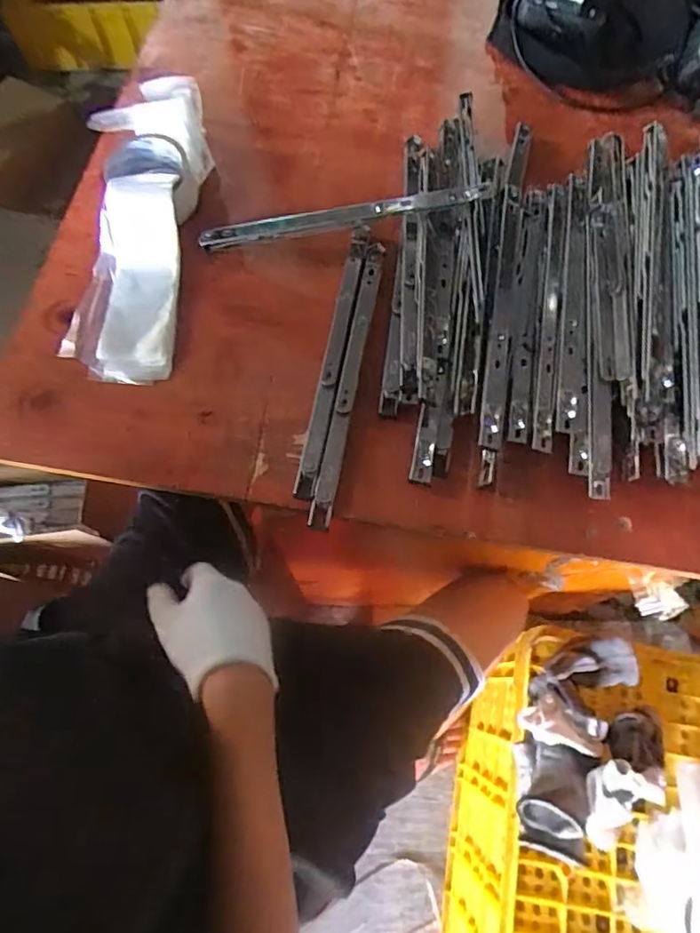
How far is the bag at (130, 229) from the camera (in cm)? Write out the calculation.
Opposite edges: (160, 77), (120, 384)
Physical span ≈ 32.0 cm
Span in pixels = √((160 − 120)² + (384 − 77)²) = 310 px
Focal length ≈ 560 px
Distance = focal length × physical span ÷ span in pixels = 560 × 32.0 ÷ 310 = 57.8 cm
